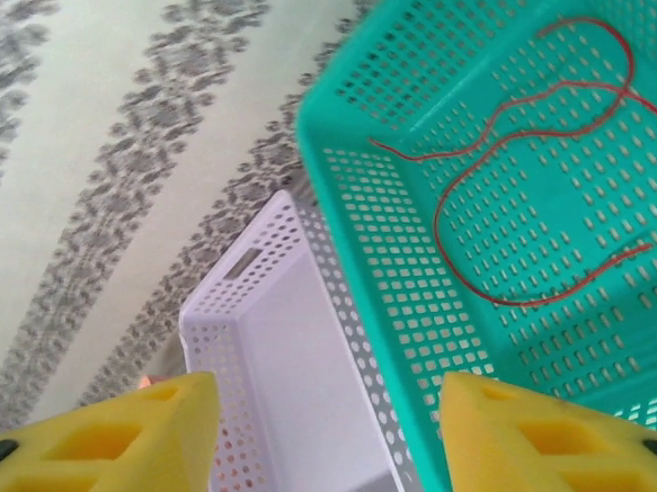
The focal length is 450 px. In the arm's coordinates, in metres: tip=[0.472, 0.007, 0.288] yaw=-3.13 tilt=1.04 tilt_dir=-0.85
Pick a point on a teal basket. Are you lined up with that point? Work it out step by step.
Teal basket: at (447, 47)
Spot straight below the gripper: (656, 359)
Error right in the picture ≈ -0.098 m
Error up in the picture ≈ 0.255 m
Picture right, in the arm's axes = (cos(yaw), sin(yaw)) = (cos(-3.13), sin(-3.13)) = (-1.000, -0.012)
Picture up, in the arm's axes = (-sin(yaw), cos(yaw)) = (0.012, -1.000)
Move = error right × picture right + error up × picture up = -0.098 × (-1.000, -0.012) + 0.255 × (0.012, -1.000) = (0.101, -0.254) m
New position = tip + move = (0.472, 0.007) + (0.101, -0.254) = (0.573, -0.247) m
Length of the move = √(0.101² + (-0.254)²) = 0.273 m
Lined up (within 0.02 m)? 0.273 ≥ 0.02, so no
